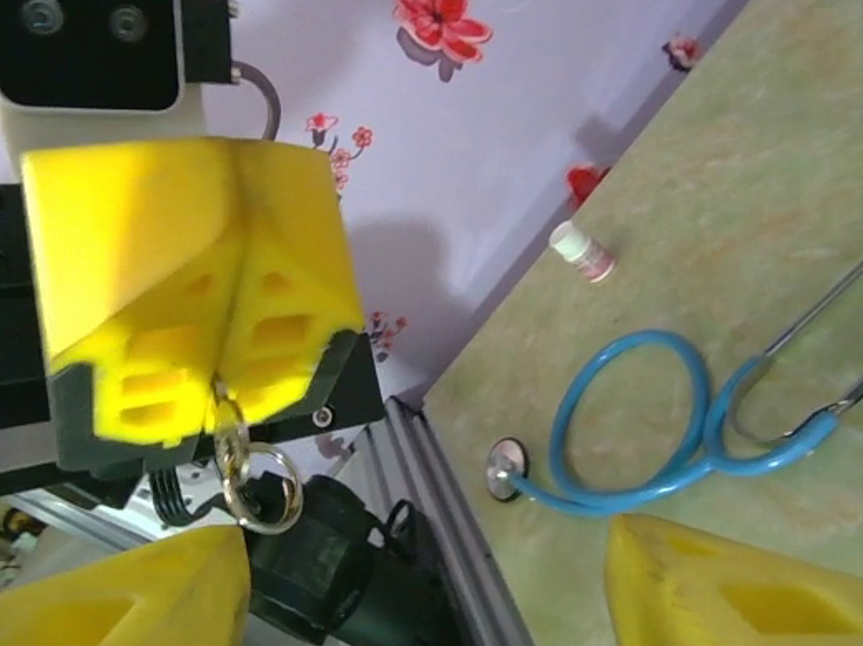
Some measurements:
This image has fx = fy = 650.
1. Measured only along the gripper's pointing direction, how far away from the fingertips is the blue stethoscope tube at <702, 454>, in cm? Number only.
21
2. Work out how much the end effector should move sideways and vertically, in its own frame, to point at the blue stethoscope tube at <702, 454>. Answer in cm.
right 15, down 15
